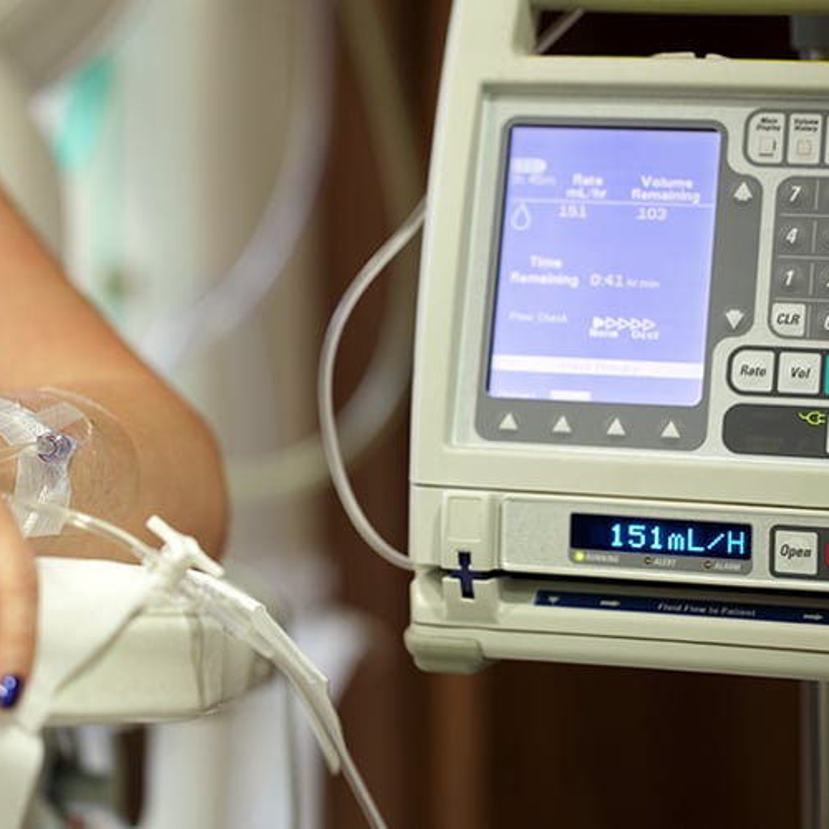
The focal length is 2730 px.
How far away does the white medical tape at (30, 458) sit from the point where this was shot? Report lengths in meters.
Roughly 0.882 m.
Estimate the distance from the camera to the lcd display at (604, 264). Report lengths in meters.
Roughly 0.899 m.
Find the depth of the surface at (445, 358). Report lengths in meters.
Roughly 0.901 m.
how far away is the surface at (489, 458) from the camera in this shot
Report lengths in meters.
Roughly 0.895 m.
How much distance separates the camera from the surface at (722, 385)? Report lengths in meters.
Roughly 0.885 m.
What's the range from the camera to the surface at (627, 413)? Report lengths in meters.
Roughly 0.891 m.
